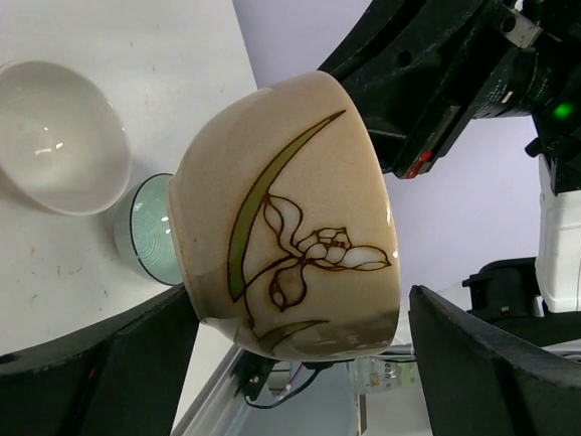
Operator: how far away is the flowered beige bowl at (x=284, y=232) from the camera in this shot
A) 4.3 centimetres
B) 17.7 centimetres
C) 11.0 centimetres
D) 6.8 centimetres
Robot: C
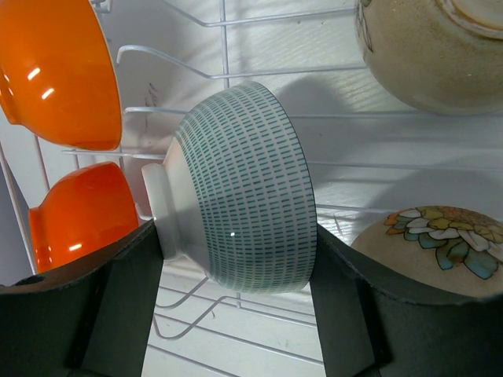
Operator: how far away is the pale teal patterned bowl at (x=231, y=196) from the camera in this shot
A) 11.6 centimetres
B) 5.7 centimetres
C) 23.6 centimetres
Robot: A
